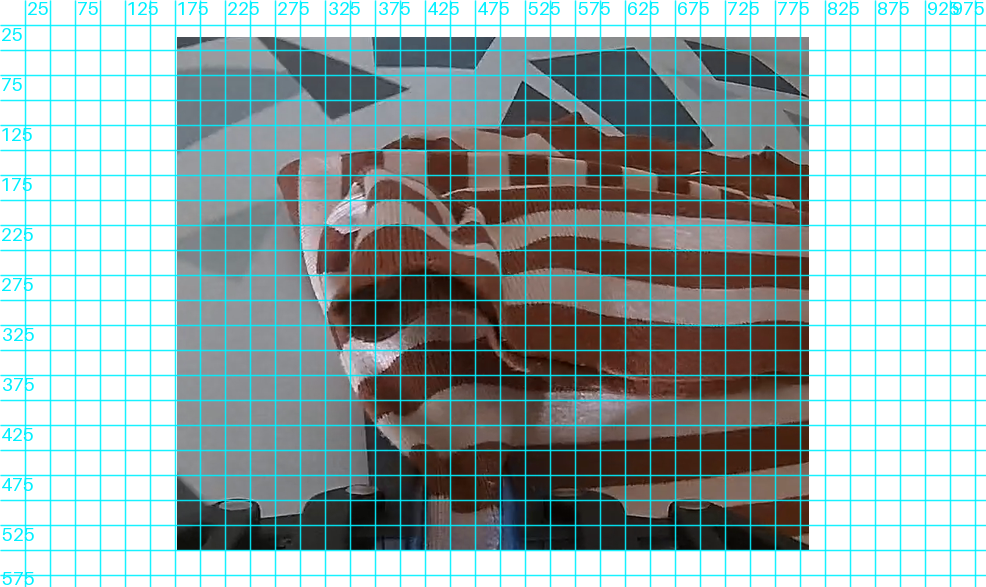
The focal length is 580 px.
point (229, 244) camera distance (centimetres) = 21.7
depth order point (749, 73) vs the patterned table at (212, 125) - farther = point (749, 73)
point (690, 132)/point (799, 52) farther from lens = point (799, 52)
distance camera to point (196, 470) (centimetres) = 15.4
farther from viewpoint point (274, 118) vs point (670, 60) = point (670, 60)
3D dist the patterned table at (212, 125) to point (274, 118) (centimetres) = 3.3
